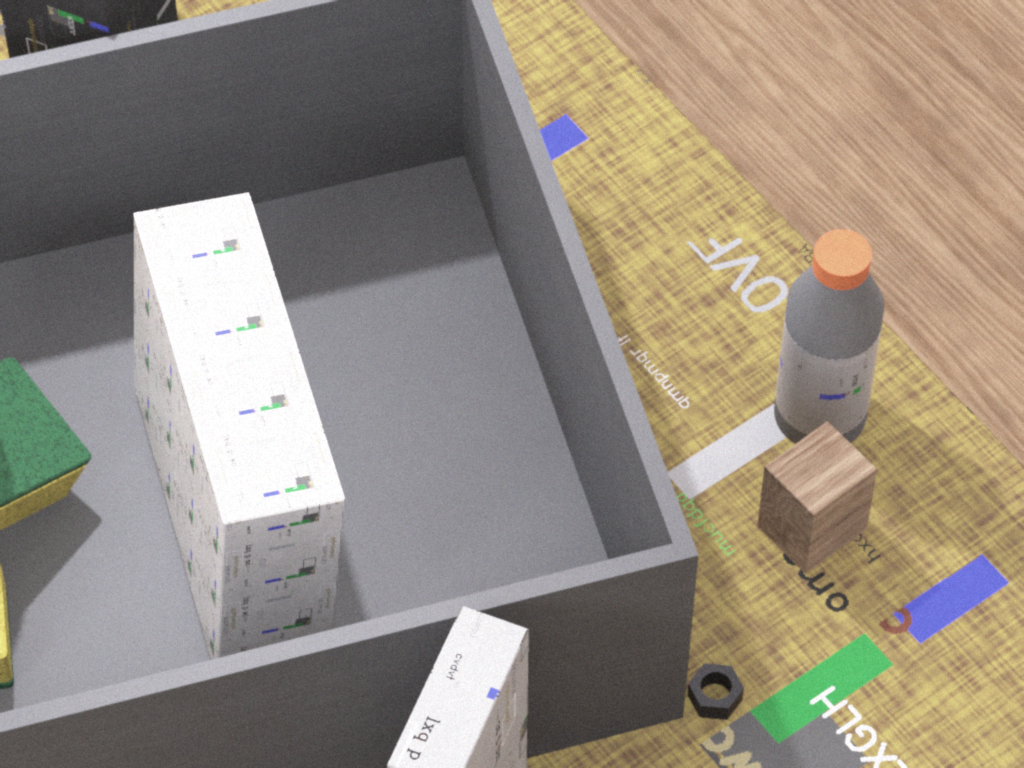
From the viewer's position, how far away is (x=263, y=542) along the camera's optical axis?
177.5 cm

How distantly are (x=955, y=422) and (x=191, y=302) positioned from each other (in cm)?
44.9

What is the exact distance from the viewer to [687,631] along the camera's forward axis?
180.1cm

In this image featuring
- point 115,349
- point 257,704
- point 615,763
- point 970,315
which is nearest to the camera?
point 257,704

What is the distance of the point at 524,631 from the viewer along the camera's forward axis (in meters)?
1.697

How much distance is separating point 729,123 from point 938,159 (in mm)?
187

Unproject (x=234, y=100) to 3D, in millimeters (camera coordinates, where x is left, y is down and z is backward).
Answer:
(155, -159, -1977)

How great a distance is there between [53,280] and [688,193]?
0.373 m

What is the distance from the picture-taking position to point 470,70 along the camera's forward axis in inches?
78.32

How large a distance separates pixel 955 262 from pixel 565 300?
1234 millimetres

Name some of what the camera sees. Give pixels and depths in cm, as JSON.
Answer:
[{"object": "nut", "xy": [719, 678], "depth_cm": 188.5}, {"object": "block", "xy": [816, 497], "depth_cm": 188.3}]

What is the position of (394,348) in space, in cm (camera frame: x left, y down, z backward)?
(6.7, -2.0, -200.6)

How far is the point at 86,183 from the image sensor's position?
6.560ft

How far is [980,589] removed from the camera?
75.75 inches

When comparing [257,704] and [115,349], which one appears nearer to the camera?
[257,704]

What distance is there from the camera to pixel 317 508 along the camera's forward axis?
5.785 ft

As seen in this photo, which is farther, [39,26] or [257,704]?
[39,26]

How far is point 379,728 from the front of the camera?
1791 mm
